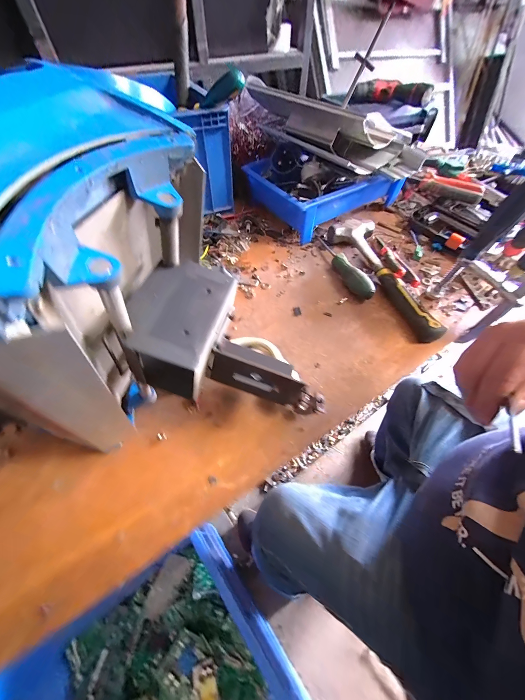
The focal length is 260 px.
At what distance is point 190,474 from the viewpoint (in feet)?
0.963

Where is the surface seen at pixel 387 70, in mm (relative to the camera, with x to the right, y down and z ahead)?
(670, -1491, 1379)

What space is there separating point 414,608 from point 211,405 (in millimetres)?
363

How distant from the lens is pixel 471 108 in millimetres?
1771

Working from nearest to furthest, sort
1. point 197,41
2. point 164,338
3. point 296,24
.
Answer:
point 164,338, point 197,41, point 296,24

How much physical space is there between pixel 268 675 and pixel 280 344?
550 mm

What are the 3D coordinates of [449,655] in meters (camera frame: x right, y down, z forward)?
(0.212, 0.346, 0.293)

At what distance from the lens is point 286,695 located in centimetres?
42.9

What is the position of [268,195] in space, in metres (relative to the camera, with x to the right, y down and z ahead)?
(0.012, -0.317, 0.531)

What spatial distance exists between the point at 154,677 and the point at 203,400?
68.7cm

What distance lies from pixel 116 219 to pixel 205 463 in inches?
10.11

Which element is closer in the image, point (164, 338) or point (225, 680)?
point (164, 338)

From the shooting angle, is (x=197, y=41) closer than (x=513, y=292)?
No

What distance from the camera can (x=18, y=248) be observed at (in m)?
0.111

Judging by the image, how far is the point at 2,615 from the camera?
8.75 inches

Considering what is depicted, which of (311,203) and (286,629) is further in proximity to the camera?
(286,629)

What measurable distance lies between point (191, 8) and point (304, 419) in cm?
96.2

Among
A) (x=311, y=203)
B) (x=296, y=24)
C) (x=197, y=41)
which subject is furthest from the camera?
(x=296, y=24)

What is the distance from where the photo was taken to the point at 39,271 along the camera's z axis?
0.374ft

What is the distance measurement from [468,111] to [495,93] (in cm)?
20.2

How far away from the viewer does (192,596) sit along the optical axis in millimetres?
651

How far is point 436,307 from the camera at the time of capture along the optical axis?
449 mm

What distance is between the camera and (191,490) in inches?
11.20
